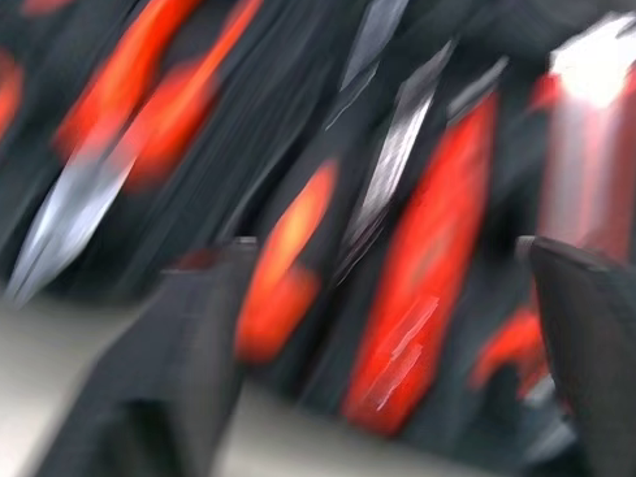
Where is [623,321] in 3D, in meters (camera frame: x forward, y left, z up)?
(0.068, -0.042, -0.011)

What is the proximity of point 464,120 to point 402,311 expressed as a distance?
0.244 ft

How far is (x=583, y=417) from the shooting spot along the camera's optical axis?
0.078 meters

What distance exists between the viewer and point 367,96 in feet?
0.591

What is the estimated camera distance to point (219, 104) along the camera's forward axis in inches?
6.82

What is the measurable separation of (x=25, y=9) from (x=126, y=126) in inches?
2.95

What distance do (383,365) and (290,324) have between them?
1.09 inches

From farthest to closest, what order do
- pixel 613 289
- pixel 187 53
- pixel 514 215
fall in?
pixel 187 53 → pixel 514 215 → pixel 613 289

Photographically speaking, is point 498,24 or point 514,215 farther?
point 498,24

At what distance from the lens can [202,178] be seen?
15.9 cm

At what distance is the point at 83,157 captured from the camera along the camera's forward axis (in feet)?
0.545

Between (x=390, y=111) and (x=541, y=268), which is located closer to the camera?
(x=541, y=268)

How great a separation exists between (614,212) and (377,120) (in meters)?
0.081

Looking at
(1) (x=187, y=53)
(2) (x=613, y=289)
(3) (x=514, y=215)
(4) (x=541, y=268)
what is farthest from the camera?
(1) (x=187, y=53)

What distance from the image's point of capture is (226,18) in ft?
0.645

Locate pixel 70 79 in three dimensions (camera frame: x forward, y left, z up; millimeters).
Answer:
(182, 86, 56)

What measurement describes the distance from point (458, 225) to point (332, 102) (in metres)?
0.063

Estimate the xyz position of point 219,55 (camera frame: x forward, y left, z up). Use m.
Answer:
(0.186, 0.035, 0.066)

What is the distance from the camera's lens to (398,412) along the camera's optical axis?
130 millimetres

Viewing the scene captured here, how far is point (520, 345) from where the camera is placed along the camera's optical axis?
0.138m

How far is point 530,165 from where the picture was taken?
16.4 cm

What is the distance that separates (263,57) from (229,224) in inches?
2.65

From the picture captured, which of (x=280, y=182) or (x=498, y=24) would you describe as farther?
(x=498, y=24)
